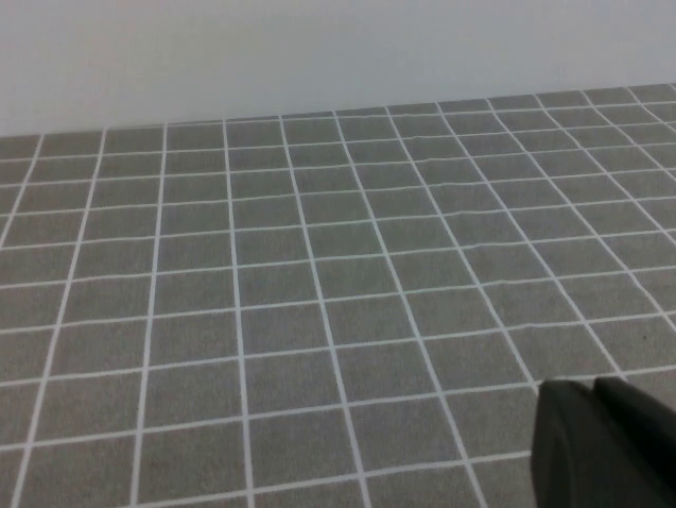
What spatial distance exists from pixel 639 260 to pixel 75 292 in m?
0.354

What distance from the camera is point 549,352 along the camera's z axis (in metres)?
0.351

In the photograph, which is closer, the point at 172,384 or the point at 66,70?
the point at 172,384

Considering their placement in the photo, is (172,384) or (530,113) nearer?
(172,384)

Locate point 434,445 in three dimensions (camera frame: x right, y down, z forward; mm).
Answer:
(44, 88, 294)

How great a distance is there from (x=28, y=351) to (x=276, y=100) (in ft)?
1.018

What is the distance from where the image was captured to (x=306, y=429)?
0.969ft

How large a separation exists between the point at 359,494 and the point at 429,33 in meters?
0.407

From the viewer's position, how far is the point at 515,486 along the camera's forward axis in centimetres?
28.2

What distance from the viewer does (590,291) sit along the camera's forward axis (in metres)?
0.399

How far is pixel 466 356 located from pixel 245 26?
1.042 feet

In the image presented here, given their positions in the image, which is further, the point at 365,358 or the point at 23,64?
the point at 23,64

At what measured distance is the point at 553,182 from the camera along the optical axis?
19.79 inches

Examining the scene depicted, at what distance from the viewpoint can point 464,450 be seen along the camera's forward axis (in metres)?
0.294

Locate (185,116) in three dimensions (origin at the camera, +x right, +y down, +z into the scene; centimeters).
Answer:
(-12.8, -11.5, 53.8)

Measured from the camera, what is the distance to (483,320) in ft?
1.206

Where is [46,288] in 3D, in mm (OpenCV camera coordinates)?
(-162, 19, 359)

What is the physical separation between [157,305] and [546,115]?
0.408 m

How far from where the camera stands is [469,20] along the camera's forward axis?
552 millimetres

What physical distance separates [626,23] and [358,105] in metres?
0.253

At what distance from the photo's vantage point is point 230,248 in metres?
0.401
